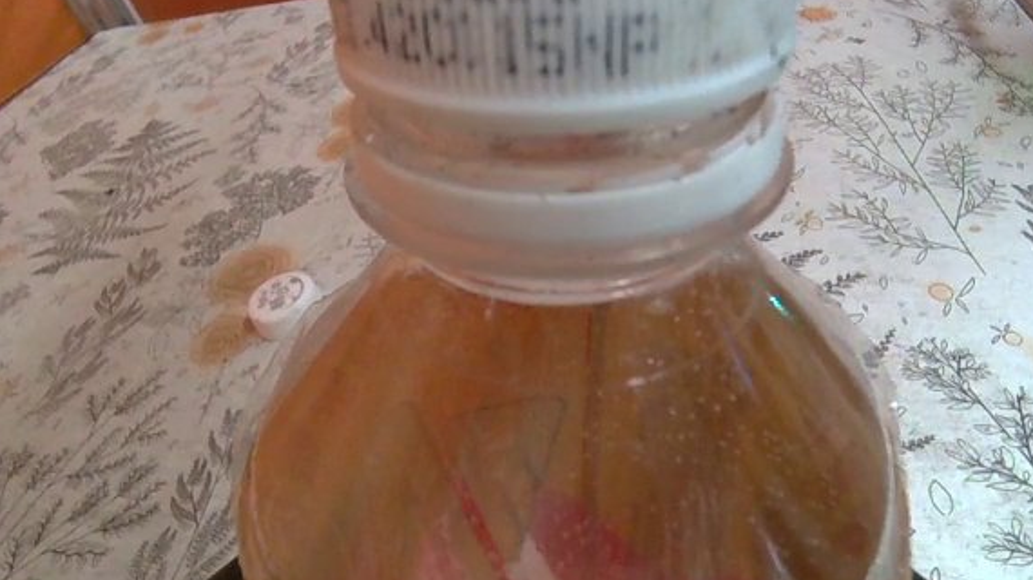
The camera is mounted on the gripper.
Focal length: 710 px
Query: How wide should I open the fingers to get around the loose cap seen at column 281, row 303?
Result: 3.1 centimetres wide.
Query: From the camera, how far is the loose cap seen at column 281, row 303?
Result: Estimated at 29.2 centimetres.
